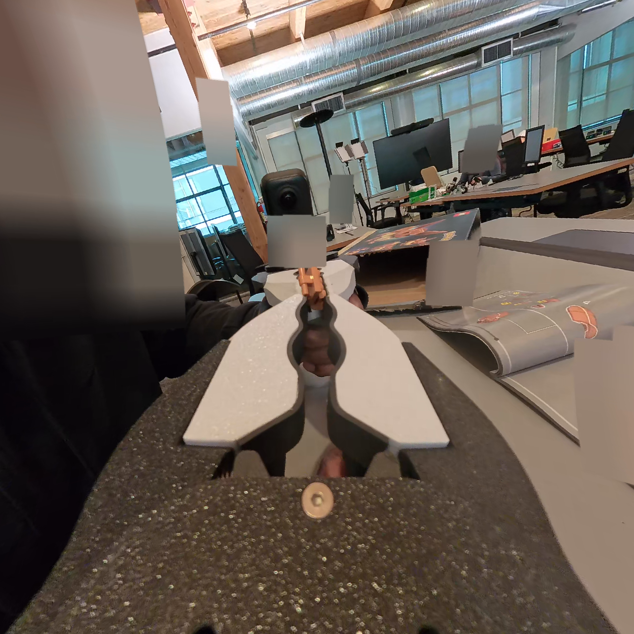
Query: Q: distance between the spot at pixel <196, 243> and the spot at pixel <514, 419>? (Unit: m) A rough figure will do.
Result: about 1.83 m
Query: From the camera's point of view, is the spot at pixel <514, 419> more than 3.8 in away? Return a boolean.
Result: true
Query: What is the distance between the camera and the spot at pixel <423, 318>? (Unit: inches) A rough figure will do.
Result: about 14 in
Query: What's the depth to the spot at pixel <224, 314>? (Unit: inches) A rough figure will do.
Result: about 15 in
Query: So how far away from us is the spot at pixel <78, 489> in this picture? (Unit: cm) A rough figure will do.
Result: about 21 cm
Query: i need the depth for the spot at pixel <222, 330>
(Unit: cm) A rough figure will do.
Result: about 35 cm
